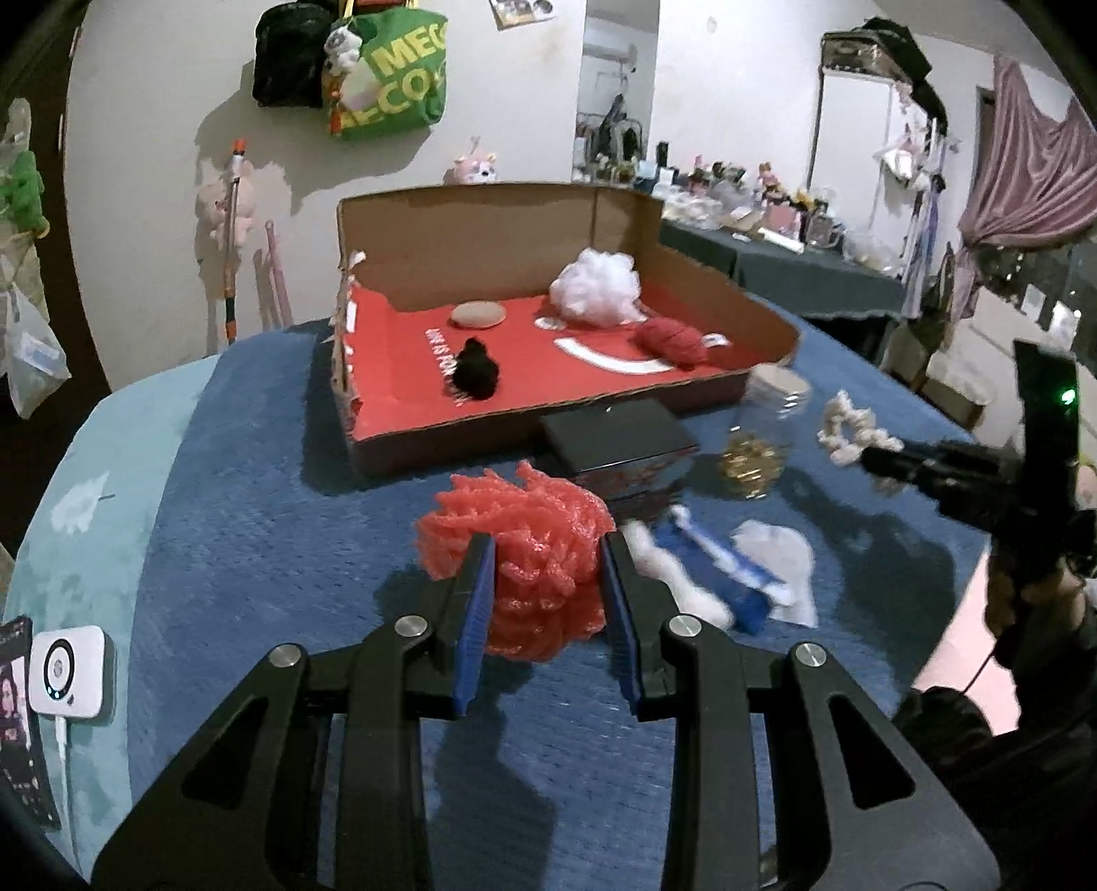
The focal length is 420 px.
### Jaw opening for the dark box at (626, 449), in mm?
47 millimetres

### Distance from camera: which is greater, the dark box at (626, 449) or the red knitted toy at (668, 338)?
The red knitted toy

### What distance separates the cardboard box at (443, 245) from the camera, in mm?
405 millimetres

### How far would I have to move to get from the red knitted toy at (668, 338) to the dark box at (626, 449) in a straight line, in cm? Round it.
23 centimetres

